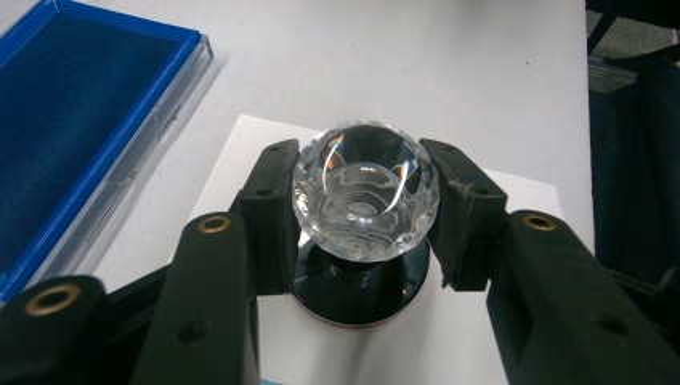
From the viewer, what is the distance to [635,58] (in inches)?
43.49

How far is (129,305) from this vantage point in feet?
0.220

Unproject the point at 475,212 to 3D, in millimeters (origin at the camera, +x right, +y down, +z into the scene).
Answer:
(29, 4, 75)

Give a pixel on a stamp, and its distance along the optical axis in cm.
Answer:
[364, 233], 8.4 cm

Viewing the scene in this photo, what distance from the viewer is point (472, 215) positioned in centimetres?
7.5

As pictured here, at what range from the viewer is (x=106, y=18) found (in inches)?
6.75

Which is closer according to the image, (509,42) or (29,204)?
(29,204)

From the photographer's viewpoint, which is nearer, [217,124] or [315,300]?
[315,300]

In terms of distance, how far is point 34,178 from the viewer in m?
0.130

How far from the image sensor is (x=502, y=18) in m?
0.204

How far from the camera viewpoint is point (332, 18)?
19.9 centimetres

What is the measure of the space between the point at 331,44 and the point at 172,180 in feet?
0.358

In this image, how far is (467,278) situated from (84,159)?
0.144m

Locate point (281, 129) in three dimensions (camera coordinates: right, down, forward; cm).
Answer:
(-2.8, -3.0, 16.3)

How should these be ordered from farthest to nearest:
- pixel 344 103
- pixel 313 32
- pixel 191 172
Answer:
pixel 313 32, pixel 344 103, pixel 191 172

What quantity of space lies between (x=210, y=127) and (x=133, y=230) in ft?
0.182

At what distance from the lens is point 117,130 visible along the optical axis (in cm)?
14.0

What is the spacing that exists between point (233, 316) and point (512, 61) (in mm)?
196

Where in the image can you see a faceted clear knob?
[364, 193]
